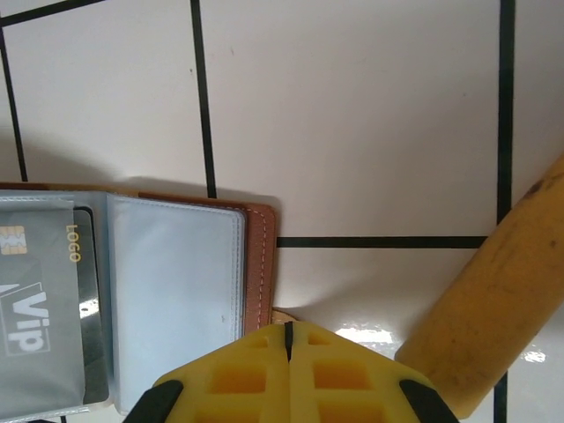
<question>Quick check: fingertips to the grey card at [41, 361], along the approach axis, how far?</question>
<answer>0.033 m.</answer>
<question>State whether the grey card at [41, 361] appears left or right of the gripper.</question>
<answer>Left.</answer>
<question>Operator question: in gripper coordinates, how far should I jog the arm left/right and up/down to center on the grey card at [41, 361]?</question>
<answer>Left by 0.102 m, then down by 0.047 m.</answer>
